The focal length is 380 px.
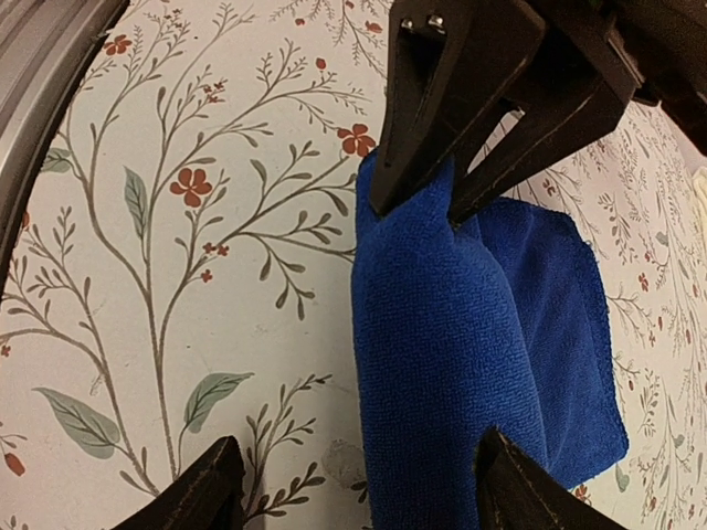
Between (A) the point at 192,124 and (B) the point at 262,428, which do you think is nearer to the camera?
(B) the point at 262,428

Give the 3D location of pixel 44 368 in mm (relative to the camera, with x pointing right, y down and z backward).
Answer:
(-102, 35, -91)

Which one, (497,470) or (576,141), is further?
(576,141)

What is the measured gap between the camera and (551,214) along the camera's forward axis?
0.192 meters

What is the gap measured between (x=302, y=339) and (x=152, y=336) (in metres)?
0.052

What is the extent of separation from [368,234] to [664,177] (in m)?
0.445

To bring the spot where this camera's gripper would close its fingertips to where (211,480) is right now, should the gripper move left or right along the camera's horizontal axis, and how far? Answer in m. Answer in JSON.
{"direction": "left", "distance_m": 0.033}

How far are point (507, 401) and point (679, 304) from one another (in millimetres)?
313

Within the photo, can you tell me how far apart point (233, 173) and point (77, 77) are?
0.093 meters

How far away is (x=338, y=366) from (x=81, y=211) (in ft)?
0.364

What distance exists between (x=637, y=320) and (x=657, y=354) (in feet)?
0.134

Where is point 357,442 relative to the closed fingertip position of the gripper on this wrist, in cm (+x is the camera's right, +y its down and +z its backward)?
(-0.1, 1.2, -3.1)

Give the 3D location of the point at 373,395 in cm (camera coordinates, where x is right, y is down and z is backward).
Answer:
(0.5, 3.8, -10.3)

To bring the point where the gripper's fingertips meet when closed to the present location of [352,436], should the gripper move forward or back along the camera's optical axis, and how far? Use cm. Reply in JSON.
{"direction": "forward", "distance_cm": 3.1}

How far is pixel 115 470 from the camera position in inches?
3.57

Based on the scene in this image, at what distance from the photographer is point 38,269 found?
0.325 feet

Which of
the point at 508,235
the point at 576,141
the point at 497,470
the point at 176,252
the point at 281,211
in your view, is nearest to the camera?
the point at 497,470

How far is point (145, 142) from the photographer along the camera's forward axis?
129 millimetres

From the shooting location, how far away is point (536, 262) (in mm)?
174

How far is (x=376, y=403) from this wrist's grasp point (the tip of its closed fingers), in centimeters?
1.6

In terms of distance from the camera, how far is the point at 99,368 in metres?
0.100

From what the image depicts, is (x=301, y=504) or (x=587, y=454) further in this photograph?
(x=587, y=454)

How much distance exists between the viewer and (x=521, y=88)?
108 mm

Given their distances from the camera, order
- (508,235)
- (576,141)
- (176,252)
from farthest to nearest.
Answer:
(508,235)
(176,252)
(576,141)

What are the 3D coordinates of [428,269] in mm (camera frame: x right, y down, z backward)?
(20, 2, -104)

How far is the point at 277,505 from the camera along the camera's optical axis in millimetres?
107

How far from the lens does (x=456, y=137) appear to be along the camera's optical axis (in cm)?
9.8
